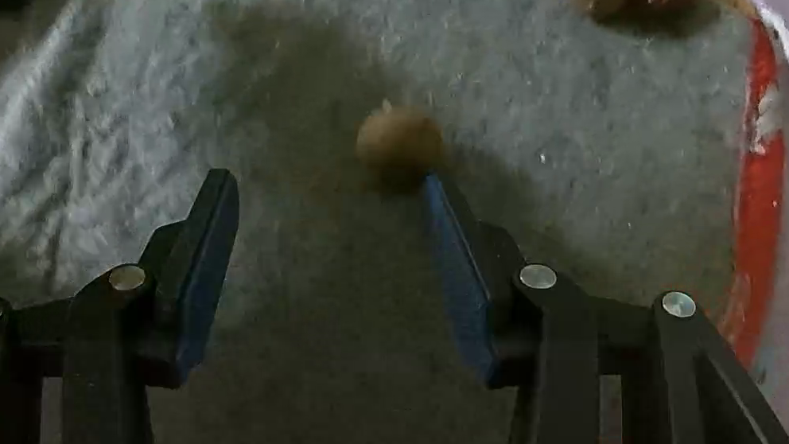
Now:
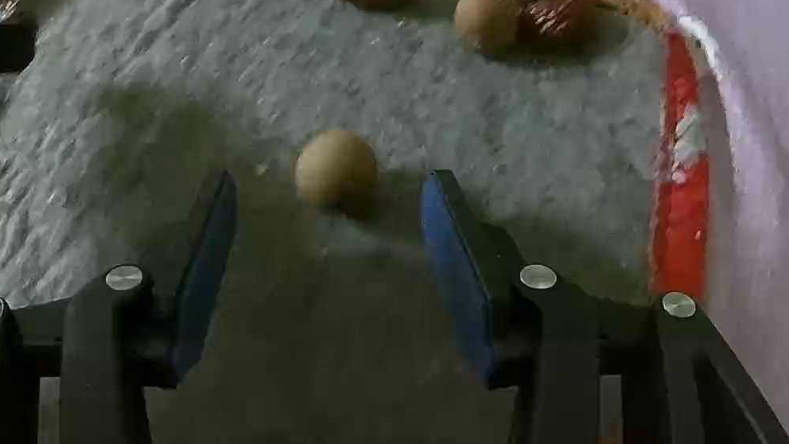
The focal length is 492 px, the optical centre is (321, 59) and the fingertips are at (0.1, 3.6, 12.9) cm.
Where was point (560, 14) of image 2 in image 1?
out of view
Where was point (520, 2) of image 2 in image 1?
out of view
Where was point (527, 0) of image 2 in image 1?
out of view
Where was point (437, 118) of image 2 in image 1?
[552, 72]
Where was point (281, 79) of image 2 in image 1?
[402, 23]
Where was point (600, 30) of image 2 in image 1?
[696, 8]
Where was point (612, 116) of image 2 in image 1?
[704, 87]
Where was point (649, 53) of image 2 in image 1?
[738, 34]
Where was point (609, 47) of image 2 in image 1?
[703, 24]
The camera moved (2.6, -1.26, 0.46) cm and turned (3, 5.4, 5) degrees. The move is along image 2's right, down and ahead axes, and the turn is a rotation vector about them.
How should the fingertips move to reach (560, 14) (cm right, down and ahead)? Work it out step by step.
Match in image 1: out of view, so can't triangulate
Estimated depth ≈ 15.0 cm
Right of the camera ≈ 8.0 cm
Down from the camera ≈ -1.5 cm
Offset = (right, down, depth) - fingertips = (8.0, -1.5, 15.0) - (0.1, 3.6, 12.9) = (7.9, -5.1, 2.1) cm
Between the fingers? no
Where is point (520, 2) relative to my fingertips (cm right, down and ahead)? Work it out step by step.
Match in image 1: out of view, so can't triangulate
Estimated depth ≈ 15.6 cm
Right of the camera ≈ 6.8 cm
Down from the camera ≈ -1.9 cm
Offset = (right, down, depth) - fingertips = (6.8, -1.9, 15.6) - (0.1, 3.6, 12.9) = (6.7, -5.5, 2.7) cm
Between the fingers? no
